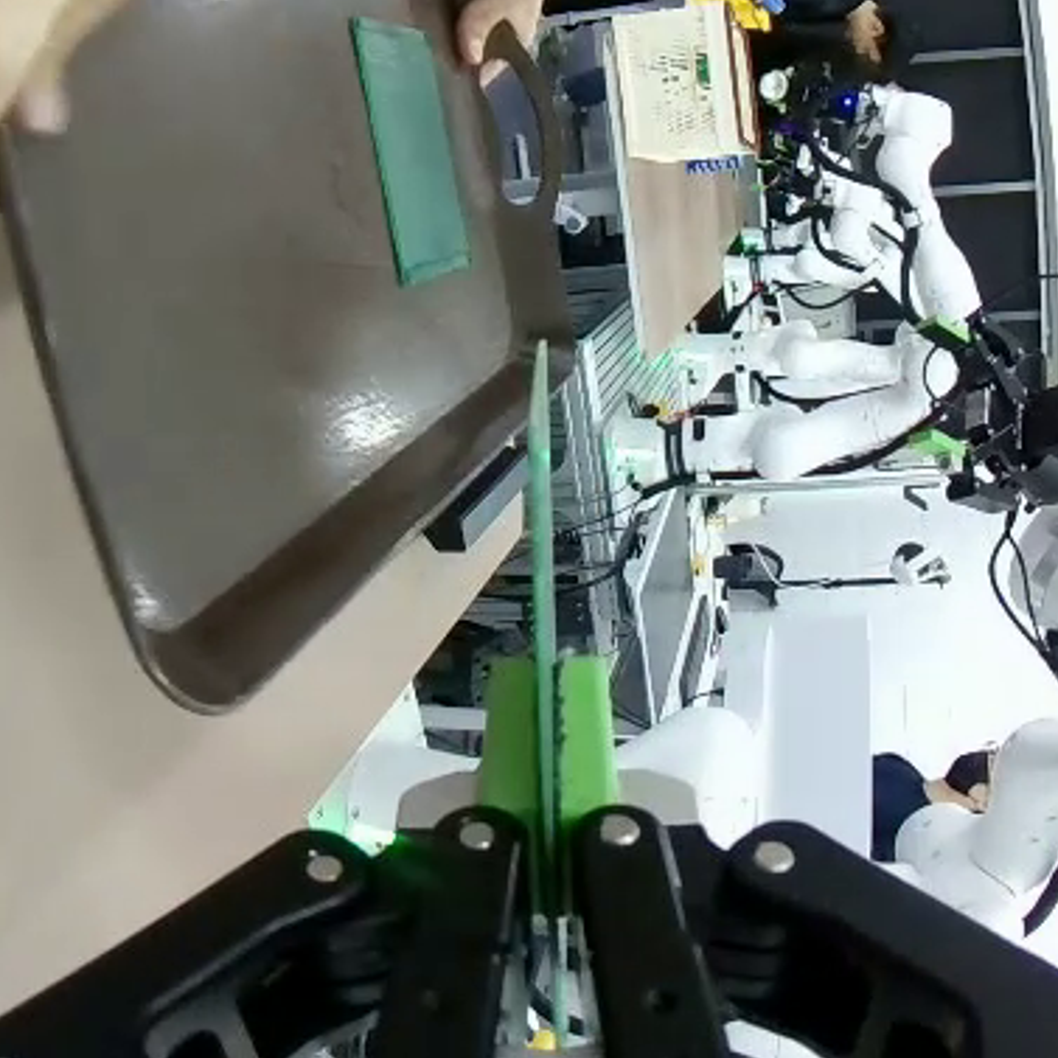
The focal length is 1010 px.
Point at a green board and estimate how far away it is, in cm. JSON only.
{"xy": [397, 68], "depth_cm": 47.2}
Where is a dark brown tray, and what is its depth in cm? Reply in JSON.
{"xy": [273, 408], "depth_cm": 35.7}
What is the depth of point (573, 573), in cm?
208.2
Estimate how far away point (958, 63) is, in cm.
490.7
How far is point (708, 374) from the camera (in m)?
2.783
